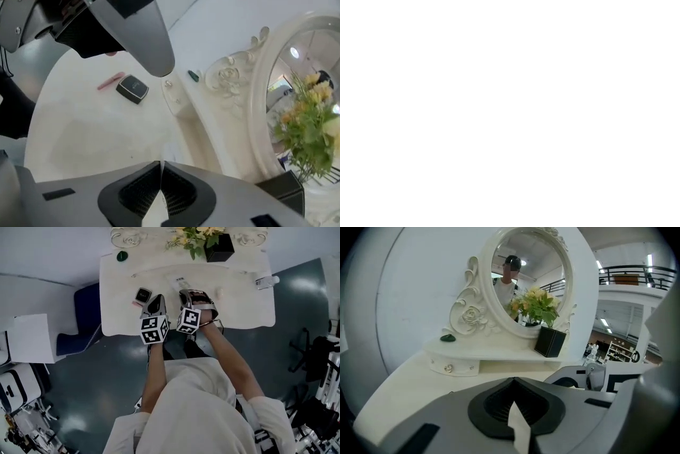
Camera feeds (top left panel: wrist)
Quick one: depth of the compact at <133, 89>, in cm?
21.2 cm
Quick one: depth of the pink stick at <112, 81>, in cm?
21.0 cm
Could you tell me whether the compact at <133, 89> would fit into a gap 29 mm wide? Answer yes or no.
no
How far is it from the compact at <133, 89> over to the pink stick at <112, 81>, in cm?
5.8 cm
